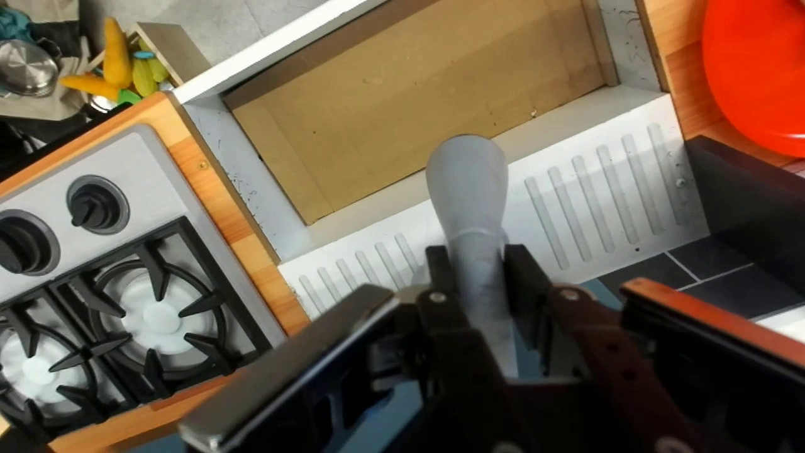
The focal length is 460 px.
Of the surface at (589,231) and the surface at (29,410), the surface at (589,231) is lower.
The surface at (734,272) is 2.2 in above the work surface.
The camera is 13.8 in above the work surface.
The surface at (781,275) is 3.1 in above the work surface.
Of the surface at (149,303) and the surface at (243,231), the surface at (243,231) is lower.
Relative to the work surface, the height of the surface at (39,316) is 1.3 in.
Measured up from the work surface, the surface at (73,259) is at 1.3 in.
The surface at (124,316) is 1.6 in above the work surface.
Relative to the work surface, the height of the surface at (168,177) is 0.9 in.
